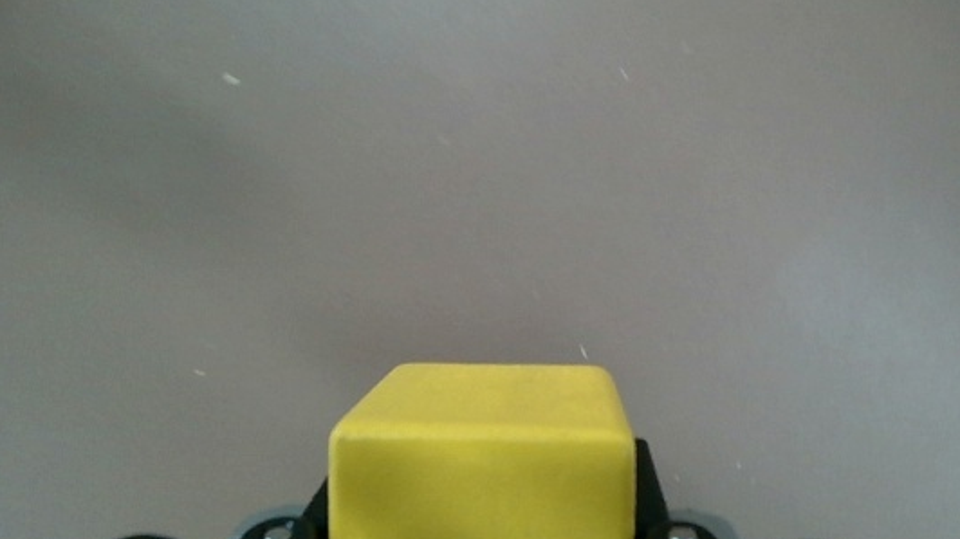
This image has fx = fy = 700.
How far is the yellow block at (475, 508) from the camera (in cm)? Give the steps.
Physical size: about 4.8 cm
Endpoints: (331, 508), (632, 508)
Apparent size = 632 - 331 = 301 px
Distance = focal length * physical size / apparent size = 700 * 4.8 / 301 = 11.2 cm
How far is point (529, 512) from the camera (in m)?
0.109
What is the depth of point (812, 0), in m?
0.356
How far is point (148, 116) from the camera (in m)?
0.332
